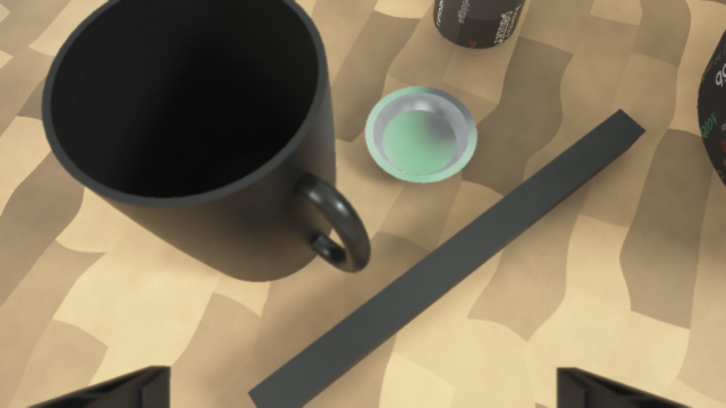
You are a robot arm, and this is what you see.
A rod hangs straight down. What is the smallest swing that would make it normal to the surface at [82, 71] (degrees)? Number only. 89
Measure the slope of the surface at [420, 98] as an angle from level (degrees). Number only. 62
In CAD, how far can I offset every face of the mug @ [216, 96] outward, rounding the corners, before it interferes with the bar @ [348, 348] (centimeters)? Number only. 1.7
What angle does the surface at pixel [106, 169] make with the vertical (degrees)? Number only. 2
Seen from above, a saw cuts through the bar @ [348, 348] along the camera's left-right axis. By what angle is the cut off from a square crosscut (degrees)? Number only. 57
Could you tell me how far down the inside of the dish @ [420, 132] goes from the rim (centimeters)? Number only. 1.0
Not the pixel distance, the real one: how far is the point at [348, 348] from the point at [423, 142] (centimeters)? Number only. 12.3
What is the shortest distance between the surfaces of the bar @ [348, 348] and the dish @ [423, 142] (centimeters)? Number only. 2.7
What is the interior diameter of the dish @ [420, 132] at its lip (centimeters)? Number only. 5.2
